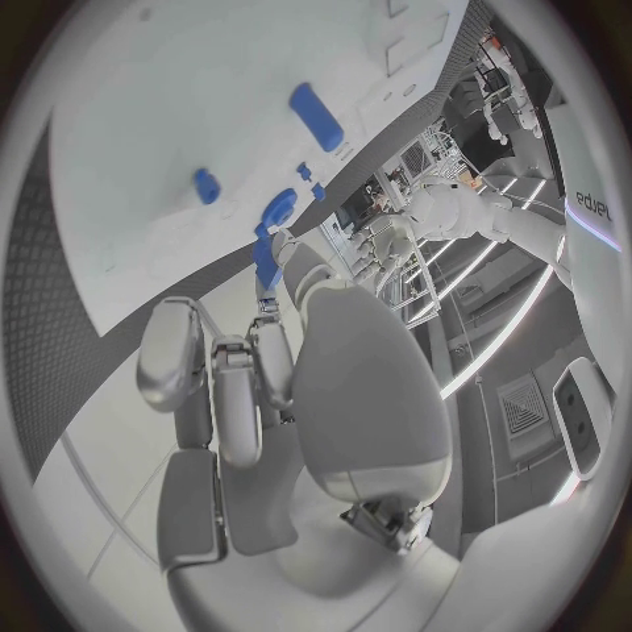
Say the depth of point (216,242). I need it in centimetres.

About 20.1 cm.

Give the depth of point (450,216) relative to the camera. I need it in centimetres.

About 25.1 cm.

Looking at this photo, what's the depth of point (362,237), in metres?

About 0.321 m.

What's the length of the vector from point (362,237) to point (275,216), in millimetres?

About 170 mm.

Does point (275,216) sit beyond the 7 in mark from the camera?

Yes.

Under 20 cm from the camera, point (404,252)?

No.

